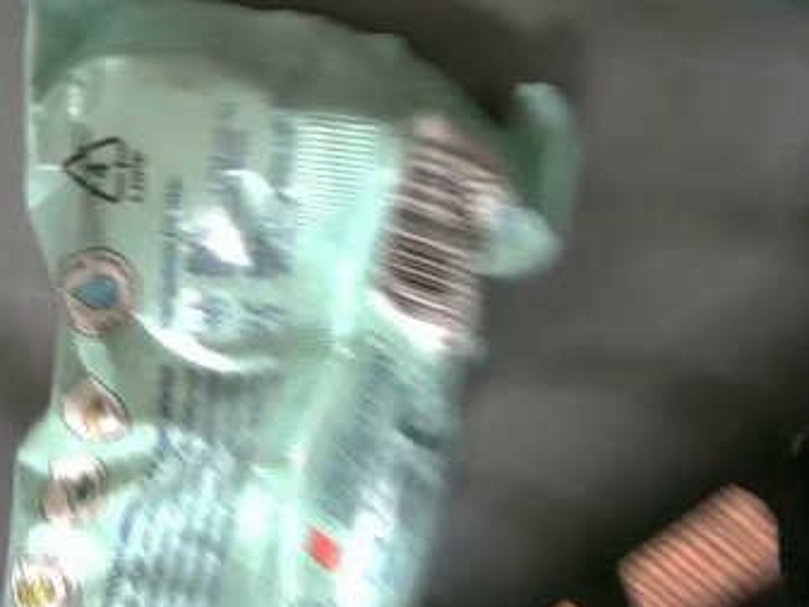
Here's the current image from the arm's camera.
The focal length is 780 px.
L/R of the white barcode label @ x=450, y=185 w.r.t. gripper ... right
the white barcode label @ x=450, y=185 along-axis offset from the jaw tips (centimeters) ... 2.1
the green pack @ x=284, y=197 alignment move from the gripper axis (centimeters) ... left: 0.6, up: 2.8
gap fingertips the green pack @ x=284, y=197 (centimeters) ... 3.6
